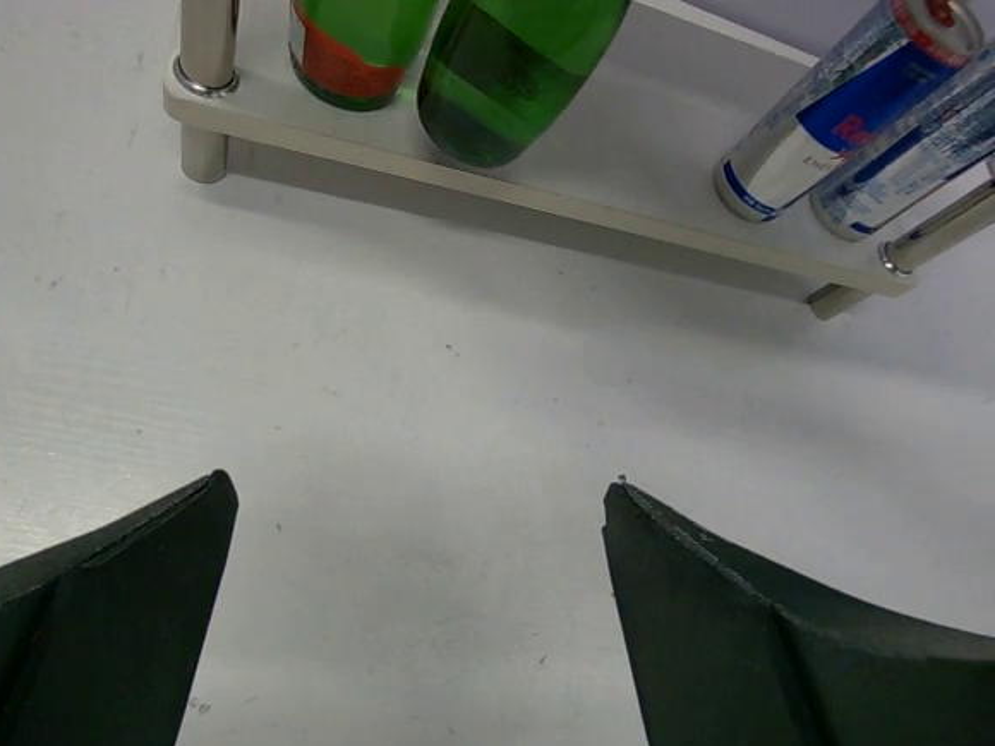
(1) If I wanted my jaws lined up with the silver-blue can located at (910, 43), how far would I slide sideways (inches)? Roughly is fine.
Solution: right: 9
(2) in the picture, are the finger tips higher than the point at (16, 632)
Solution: yes
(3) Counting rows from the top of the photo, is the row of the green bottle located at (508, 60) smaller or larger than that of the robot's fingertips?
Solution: smaller
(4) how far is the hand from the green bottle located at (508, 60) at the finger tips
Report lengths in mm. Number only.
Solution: 206
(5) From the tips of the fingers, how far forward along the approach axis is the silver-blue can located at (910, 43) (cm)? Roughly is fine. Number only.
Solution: 26
